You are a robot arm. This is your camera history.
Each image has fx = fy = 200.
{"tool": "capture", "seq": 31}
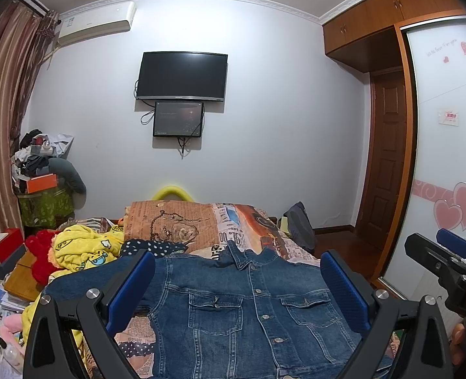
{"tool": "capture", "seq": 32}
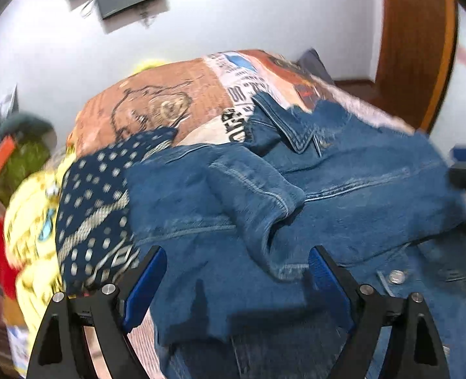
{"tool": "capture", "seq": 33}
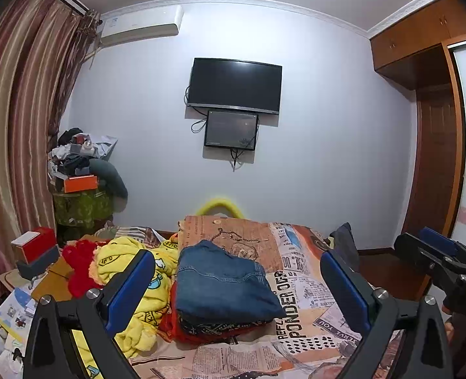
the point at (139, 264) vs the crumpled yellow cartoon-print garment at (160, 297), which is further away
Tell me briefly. The crumpled yellow cartoon-print garment at (160, 297) is farther.
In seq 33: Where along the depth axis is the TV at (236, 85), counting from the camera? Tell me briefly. It's roughly 142.8 cm from the lens.
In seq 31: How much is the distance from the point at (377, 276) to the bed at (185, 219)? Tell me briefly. The distance is about 140.7 cm.
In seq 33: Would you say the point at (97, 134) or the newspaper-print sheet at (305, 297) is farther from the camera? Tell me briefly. the point at (97, 134)
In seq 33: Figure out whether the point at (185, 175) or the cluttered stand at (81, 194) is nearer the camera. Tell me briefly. The nearer one is the cluttered stand at (81, 194).
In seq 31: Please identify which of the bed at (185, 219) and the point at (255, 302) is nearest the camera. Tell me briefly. The point at (255, 302) is closer to the camera.
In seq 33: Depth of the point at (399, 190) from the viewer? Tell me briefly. Depth: 170.5 cm.
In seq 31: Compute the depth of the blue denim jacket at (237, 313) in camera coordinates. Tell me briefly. Maybe 38.7 cm.
